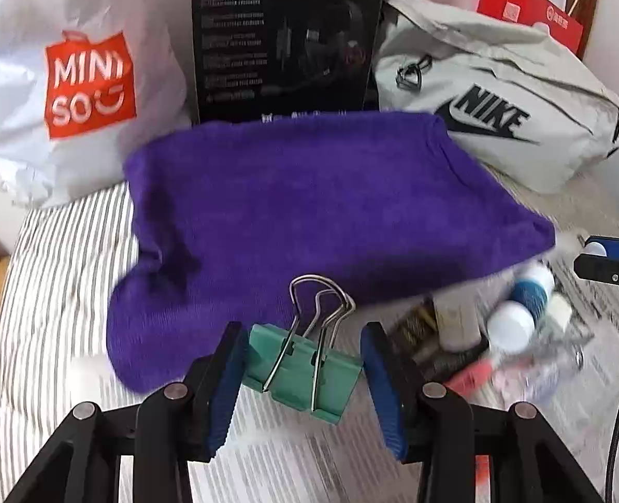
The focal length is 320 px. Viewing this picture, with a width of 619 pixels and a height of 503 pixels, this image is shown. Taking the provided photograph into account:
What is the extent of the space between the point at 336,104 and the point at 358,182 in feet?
0.43

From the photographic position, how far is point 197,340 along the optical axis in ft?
0.56

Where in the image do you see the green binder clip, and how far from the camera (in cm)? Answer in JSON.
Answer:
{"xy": [304, 374], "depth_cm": 10.3}

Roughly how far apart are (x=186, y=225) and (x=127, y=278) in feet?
0.29

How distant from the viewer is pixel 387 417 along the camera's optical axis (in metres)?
0.08

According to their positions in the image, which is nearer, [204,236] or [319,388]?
[319,388]

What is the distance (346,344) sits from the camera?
0.20 metres

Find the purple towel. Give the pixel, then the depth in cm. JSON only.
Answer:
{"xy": [309, 206], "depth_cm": 27.8}

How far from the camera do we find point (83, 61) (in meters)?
0.17

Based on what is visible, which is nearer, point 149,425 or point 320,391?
point 149,425

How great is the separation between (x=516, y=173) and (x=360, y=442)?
375mm

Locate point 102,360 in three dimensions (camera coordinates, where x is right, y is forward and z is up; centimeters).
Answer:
(-13.7, 17.1, -7.3)

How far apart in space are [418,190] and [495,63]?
21.6cm

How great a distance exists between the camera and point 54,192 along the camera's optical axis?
0.808 ft

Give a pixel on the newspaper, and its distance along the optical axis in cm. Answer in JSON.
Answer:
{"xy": [309, 480], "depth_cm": 14.3}

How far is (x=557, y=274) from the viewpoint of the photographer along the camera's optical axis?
0.25 metres

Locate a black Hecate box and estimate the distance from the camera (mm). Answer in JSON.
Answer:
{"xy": [286, 35], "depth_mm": 282}

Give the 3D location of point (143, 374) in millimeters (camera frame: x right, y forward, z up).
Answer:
(-98, 161, -73)

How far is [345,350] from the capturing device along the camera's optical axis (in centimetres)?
19.8

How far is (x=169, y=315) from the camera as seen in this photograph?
0.538 feet

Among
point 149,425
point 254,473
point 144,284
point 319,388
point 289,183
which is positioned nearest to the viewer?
point 149,425

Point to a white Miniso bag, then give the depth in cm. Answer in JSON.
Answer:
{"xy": [81, 61], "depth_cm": 16.7}
